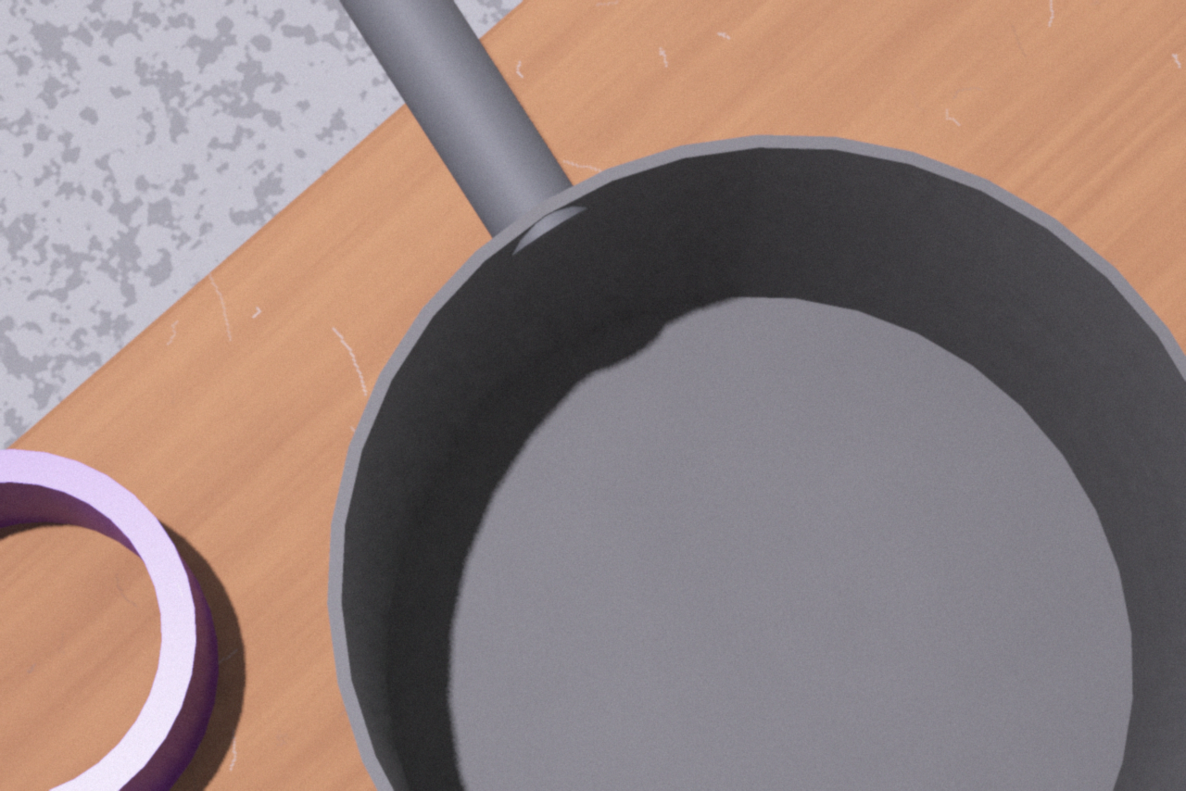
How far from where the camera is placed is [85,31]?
152.2 centimetres

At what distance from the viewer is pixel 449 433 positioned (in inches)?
28.78

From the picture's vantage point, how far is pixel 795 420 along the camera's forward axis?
0.751m

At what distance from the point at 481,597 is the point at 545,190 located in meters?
0.133

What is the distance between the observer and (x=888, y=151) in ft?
2.139

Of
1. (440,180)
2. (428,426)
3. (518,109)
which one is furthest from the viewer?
(440,180)

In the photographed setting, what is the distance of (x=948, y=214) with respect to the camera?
0.671 metres

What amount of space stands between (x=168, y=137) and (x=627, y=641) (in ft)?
2.716

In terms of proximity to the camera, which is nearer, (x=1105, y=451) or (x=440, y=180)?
(x=1105, y=451)

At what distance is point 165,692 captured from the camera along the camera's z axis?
68.9 cm

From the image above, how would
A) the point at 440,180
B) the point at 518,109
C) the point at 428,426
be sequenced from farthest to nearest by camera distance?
1. the point at 440,180
2. the point at 428,426
3. the point at 518,109

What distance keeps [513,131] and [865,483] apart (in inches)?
6.04

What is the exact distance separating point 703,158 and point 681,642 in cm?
14.2

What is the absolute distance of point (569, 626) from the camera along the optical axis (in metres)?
0.738

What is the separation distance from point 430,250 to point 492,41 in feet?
0.198

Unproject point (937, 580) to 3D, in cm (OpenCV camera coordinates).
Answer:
(8.7, 4.7, 74.1)

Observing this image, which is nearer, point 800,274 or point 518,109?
point 518,109

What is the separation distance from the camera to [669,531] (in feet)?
2.441

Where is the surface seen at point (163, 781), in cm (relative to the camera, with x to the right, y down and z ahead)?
(-10.5, 9.4, 71.7)

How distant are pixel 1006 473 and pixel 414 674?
0.159m

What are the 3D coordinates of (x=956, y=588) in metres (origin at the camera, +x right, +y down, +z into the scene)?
(0.092, 0.049, 0.741)

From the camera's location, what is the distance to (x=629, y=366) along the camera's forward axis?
0.754 meters
